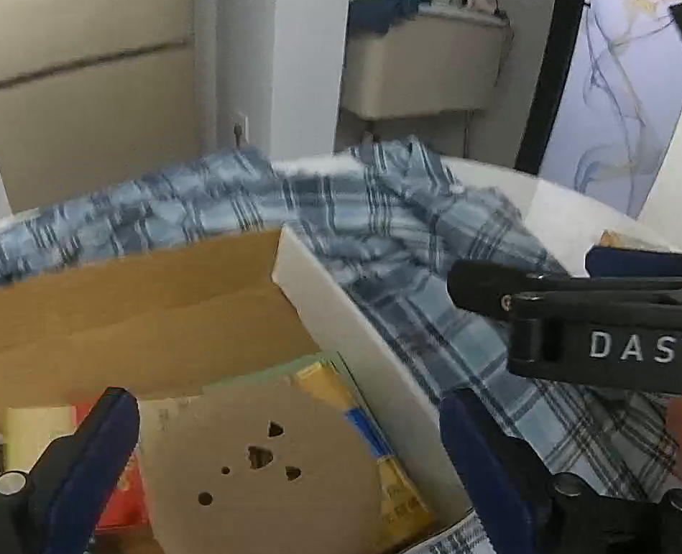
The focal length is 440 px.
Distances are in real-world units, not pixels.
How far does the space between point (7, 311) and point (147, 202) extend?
0.14 metres

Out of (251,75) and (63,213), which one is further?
(251,75)

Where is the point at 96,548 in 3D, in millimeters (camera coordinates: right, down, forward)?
(-91, 107, 128)

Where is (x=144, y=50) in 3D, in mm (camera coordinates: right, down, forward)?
(-431, -516, 832)

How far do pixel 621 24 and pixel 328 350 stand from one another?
1848mm

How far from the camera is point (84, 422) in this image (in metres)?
0.08

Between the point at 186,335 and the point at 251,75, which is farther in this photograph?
the point at 251,75

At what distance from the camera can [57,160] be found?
85.5 cm

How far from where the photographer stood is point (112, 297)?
0.21 metres

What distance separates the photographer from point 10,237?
0.26 meters

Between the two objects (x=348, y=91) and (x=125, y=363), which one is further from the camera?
(x=348, y=91)

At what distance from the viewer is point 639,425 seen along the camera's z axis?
0.19 m

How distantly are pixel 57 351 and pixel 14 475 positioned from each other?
16.4 cm

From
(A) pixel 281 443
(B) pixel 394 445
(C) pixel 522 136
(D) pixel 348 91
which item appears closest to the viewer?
(A) pixel 281 443

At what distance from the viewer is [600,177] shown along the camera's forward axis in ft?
5.34

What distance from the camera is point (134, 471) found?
138mm

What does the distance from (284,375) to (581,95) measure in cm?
190.7

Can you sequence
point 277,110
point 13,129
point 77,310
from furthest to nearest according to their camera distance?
1. point 277,110
2. point 13,129
3. point 77,310

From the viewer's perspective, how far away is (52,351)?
0.20 meters

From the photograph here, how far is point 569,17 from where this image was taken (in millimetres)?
1428

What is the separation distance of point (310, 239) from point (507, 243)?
0.13 meters

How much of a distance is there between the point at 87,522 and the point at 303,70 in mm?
1297

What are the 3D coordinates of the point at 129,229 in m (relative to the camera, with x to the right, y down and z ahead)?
(-0.148, -0.034, 0.285)
